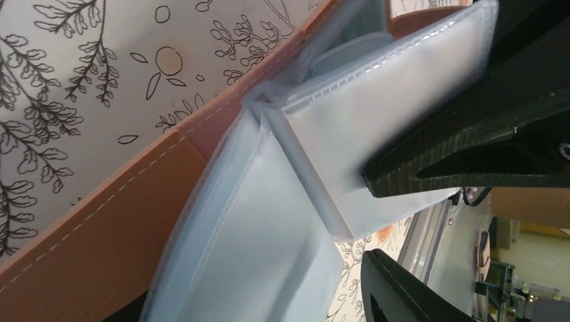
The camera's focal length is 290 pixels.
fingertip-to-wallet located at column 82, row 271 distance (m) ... 0.058
